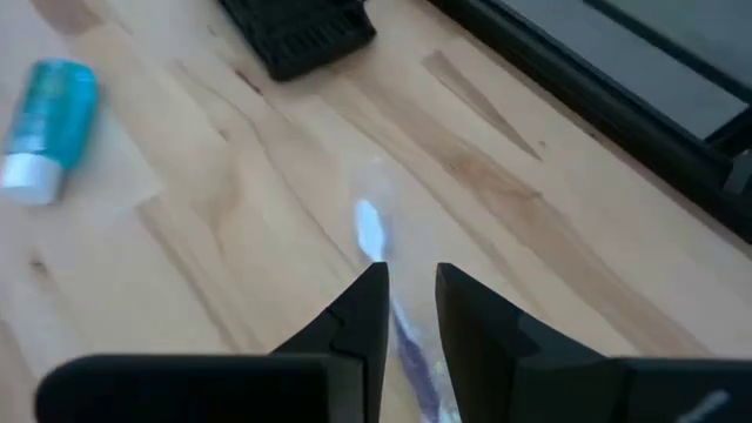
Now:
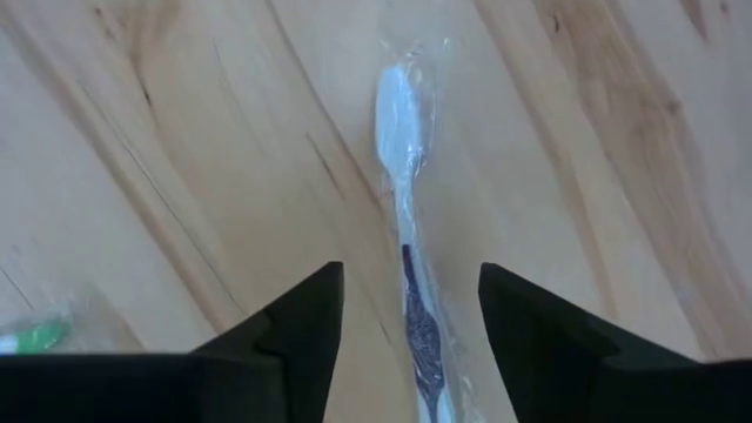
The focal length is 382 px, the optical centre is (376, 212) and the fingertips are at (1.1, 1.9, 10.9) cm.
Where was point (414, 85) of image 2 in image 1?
[376, 208]
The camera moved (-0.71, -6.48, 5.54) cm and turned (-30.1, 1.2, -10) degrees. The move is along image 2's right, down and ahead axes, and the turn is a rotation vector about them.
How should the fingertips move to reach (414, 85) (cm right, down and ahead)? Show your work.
Match in image 1: (376, 208)
Lens distortion: small
Without the rotation = (376, 208) rotated by (30.1, -1.2, 10) degrees = (388, -14)
Parallax in y = -14 − 85 = -99 px
Pixels from centre = -14 − 212 = -226 px
Depth = (focal length × move down − pixels from centre × move ahead) / parallax = (382 × (-6.48) − (-226) × 5.54) / (-99) = (-2475.36 − (-1252.04)) / (-99) = -1223.32 / (-99) = 12.4 cm
Right of the camera = (x − centre x) × depth / focal length = (414 − 376) × 12.4 / 382 = 1.2 cm
Down from the camera = (y − centre y) × depth / focal length = (85 − 212) × 12.4 / 382 = -4.1 cm
From the fingertips = (right, down, depth) − fingertips = (1.2, -4.1, 12.4) − (1.1, 1.9, 10.9) = (0.1, -6.0, 1.5) cm
Would the fingertips close on that exact spot? no
